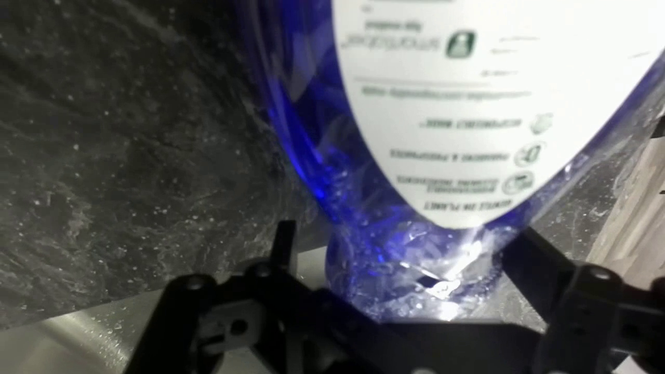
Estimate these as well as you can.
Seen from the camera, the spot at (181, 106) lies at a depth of 14.0 cm.
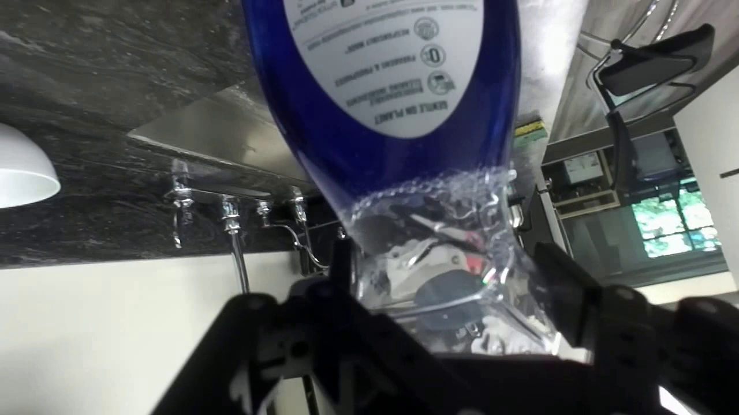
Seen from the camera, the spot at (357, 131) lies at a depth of 13.9 cm.
